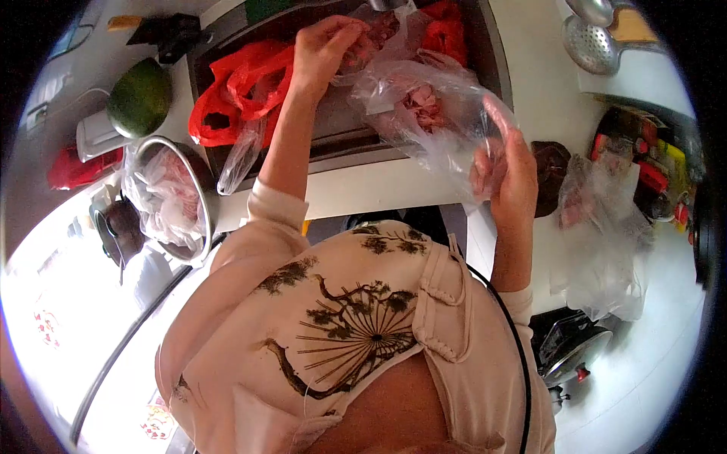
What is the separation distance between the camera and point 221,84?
12.72 inches

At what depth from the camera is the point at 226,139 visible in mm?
358

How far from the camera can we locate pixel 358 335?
172 mm

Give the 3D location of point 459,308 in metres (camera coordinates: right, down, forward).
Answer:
(0.104, 0.080, 0.215)

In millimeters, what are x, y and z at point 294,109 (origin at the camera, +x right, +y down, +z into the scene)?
(-76, -146, 242)

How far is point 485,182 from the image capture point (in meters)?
0.228

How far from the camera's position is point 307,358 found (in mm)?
147

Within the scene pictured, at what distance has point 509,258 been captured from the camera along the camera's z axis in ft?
0.794

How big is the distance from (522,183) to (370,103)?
0.792ft

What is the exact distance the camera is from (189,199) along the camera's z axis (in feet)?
1.467

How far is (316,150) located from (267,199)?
1.150 ft

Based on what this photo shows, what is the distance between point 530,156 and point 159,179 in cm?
71.5

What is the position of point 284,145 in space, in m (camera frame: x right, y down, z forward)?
(-0.095, -0.109, 0.269)

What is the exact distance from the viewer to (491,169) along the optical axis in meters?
0.220

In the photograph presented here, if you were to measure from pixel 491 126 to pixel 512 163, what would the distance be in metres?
0.055

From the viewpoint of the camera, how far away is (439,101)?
403mm
